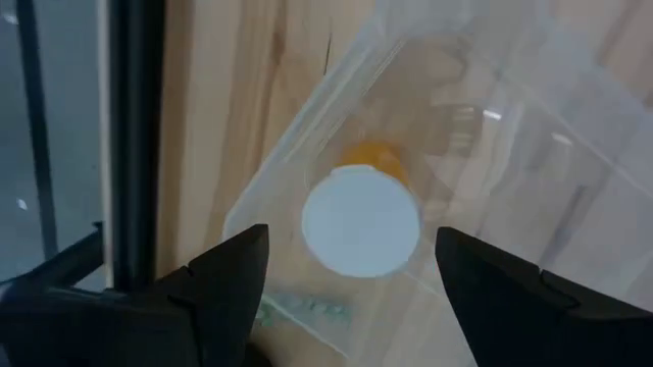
forward end effector travel left to the white cap at (x=359, y=213) ... 1.1 centimeters
